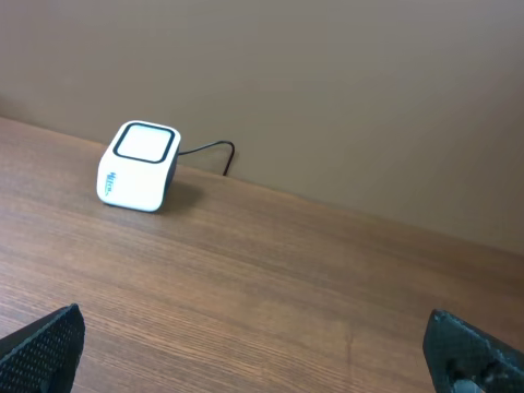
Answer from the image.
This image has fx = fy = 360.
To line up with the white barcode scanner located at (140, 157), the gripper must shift left.
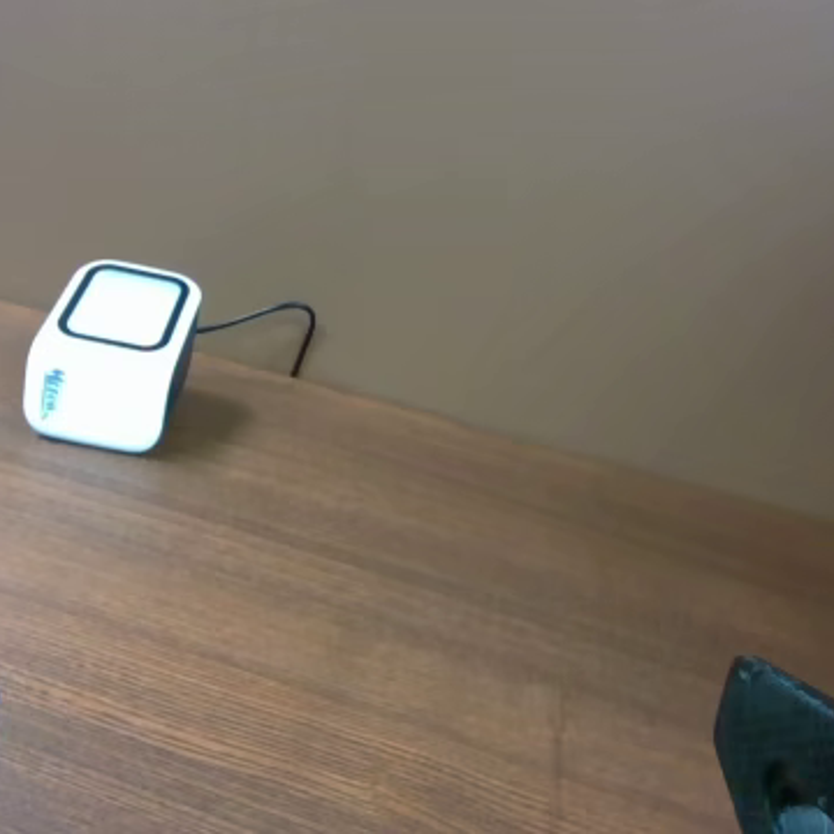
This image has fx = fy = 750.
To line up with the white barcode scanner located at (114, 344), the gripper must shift left.
